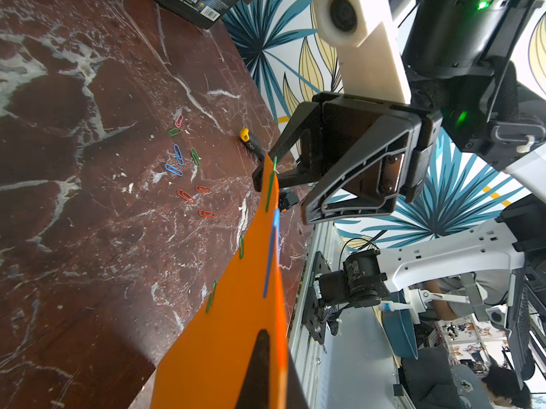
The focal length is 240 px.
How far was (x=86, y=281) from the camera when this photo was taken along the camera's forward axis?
19.6 centimetres

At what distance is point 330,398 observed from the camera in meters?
0.436

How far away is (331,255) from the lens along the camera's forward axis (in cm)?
68.9

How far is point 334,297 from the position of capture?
0.490m

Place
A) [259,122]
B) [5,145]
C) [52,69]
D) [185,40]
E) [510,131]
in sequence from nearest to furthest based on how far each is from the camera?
[5,145] < [510,131] < [52,69] < [185,40] < [259,122]

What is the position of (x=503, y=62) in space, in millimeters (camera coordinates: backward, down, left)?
(-191, -105, -182)

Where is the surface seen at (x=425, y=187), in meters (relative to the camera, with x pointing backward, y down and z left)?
(-0.687, -0.045, -0.433)

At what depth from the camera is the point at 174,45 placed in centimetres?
40.2

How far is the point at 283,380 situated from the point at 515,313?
0.800 m

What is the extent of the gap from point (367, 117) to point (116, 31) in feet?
1.120

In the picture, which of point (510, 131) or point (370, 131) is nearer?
point (370, 131)

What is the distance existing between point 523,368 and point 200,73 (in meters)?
1.150

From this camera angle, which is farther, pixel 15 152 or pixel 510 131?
pixel 510 131

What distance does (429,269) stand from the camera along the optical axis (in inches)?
16.19

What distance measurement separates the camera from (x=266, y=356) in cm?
7.8

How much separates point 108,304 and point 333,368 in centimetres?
44.7

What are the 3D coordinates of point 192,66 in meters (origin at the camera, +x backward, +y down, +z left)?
(-0.424, -0.231, 0.145)

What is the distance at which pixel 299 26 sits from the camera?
0.597m

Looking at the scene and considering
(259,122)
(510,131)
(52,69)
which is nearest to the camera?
(510,131)

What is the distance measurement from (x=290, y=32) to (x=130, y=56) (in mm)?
441

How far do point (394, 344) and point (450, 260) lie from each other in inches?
23.23

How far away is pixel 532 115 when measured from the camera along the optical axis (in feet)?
0.683
